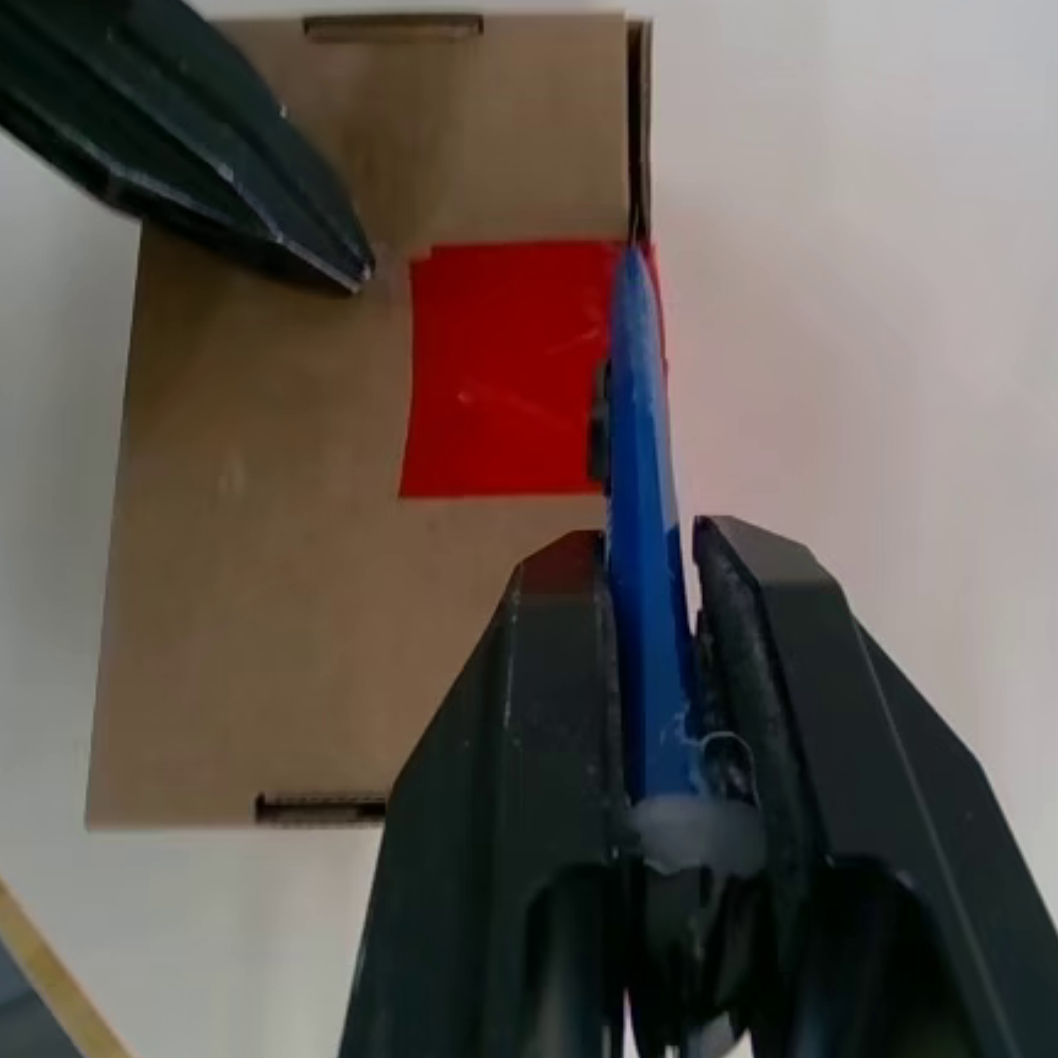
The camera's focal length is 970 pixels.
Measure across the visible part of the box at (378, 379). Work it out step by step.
Physical size ≈ 13.9 cm
Opposite edges: (334, 820), (416, 14)
Apparent size = √((416 − 334)² + (820 − 14)²) = 810 px
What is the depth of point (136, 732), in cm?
14.3
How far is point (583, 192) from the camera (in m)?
0.168
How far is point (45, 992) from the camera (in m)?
0.198
